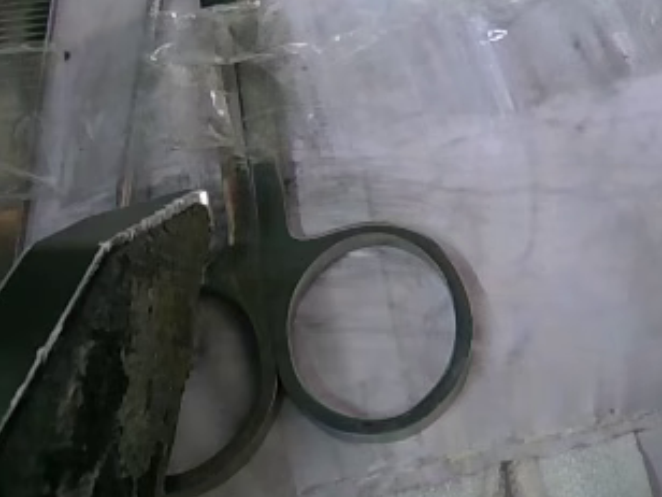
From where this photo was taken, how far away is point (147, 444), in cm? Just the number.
8.5

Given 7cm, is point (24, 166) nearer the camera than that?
No

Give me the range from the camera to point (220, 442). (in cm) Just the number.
9.4

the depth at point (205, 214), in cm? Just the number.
10.0

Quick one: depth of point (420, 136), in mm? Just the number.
111

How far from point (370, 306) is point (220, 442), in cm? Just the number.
2.3

